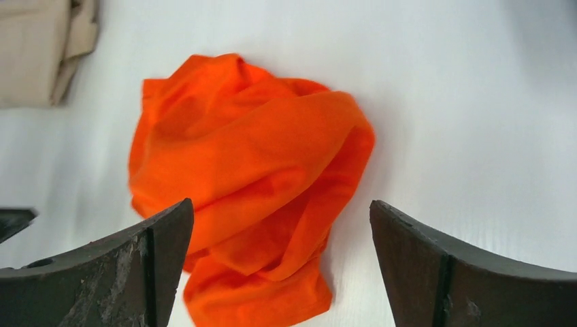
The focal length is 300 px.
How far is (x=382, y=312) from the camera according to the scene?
0.269 meters

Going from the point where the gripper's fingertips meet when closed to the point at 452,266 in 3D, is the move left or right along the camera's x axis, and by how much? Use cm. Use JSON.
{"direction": "right", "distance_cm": 4.7}

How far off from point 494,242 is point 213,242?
0.785ft

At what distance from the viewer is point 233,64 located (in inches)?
13.61

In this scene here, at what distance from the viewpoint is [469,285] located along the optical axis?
0.069 metres

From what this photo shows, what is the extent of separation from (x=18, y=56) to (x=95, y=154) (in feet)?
0.829

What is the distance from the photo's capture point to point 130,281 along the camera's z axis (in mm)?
88

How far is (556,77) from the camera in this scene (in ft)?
0.847

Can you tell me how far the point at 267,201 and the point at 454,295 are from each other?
0.558 feet

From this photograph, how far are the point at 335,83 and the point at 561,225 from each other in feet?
0.784

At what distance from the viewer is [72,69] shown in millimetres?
489

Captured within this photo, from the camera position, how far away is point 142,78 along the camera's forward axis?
438 millimetres

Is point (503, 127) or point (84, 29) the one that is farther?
point (84, 29)

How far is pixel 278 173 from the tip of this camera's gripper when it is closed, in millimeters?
83

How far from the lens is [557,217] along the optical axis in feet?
0.783

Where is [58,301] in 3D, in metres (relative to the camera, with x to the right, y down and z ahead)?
(-0.048, 0.028, 0.060)

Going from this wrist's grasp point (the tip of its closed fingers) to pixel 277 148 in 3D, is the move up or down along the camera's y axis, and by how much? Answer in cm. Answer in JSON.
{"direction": "up", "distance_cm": 3.4}

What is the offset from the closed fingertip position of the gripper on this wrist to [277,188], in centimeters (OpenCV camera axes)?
(-0.5, -0.2, 8.4)

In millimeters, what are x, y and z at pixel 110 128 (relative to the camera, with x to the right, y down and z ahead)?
(-269, -56, 440)

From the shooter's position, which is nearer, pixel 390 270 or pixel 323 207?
pixel 390 270

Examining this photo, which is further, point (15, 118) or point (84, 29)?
point (15, 118)

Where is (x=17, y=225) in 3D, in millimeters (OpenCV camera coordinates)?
(-275, 61, 294)

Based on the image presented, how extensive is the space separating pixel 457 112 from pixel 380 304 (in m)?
0.196

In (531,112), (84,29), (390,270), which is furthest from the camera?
(84,29)

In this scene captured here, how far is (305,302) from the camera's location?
0.885 feet

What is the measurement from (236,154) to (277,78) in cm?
13.8

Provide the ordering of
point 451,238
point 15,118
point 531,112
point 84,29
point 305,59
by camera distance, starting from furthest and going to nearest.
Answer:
point 15,118 > point 84,29 > point 305,59 > point 531,112 > point 451,238
